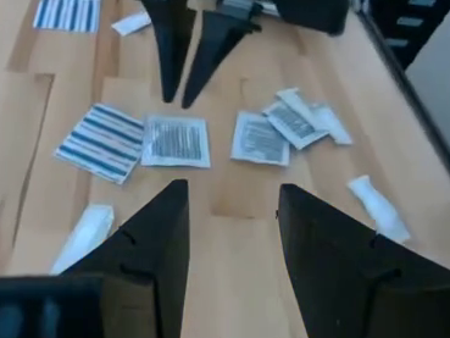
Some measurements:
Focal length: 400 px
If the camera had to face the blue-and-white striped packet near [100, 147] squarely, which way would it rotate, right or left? Left
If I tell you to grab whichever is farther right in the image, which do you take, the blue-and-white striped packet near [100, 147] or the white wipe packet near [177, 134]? The white wipe packet
